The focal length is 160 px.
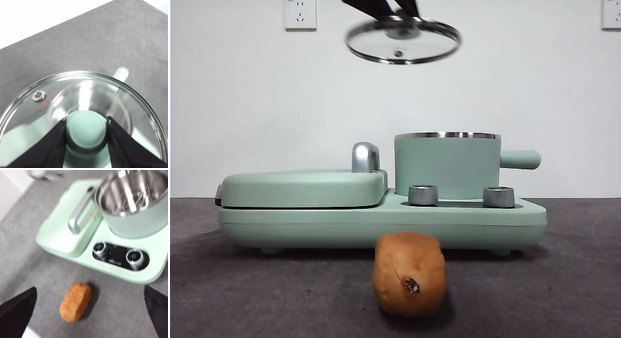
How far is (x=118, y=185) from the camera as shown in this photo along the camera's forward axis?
344 millimetres

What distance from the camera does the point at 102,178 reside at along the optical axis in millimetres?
615

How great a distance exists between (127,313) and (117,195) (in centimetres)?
25.6

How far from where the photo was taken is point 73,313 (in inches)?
13.43

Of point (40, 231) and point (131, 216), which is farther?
point (40, 231)

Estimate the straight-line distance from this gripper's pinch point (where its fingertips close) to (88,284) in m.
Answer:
0.292

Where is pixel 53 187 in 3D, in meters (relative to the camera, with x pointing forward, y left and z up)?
(0.764, 0.145, 0.320)

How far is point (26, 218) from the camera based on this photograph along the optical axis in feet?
2.391

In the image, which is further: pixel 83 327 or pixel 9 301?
pixel 83 327

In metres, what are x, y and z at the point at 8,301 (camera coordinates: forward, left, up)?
(0.099, 0.046, -0.029)

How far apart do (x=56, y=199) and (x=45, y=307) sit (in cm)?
46.4

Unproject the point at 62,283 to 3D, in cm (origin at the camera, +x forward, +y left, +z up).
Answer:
(45.1, 6.2, -8.3)

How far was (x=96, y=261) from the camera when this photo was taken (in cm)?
36.5

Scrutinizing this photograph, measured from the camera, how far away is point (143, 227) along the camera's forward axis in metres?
0.312

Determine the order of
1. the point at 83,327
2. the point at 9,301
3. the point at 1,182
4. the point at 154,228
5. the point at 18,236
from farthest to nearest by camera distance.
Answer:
the point at 1,182 > the point at 18,236 > the point at 83,327 > the point at 154,228 > the point at 9,301

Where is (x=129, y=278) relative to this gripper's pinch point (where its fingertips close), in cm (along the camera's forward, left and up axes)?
(18.9, -8.5, -1.9)

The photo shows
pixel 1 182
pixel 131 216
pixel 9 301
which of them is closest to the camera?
pixel 9 301

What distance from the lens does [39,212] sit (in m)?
0.706

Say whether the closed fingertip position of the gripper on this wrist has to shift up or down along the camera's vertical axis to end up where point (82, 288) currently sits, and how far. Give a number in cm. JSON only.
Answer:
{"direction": "down", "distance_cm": 5.1}

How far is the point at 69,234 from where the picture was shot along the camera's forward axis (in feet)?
1.339

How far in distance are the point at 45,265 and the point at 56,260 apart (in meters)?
0.042

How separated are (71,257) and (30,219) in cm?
40.1

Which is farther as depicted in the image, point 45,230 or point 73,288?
point 45,230

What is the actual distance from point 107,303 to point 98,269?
7.8 cm

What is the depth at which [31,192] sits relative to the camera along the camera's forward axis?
0.843 meters

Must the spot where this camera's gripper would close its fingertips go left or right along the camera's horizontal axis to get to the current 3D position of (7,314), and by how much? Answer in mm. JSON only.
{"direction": "left", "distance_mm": 47}

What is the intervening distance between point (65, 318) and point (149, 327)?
0.175m
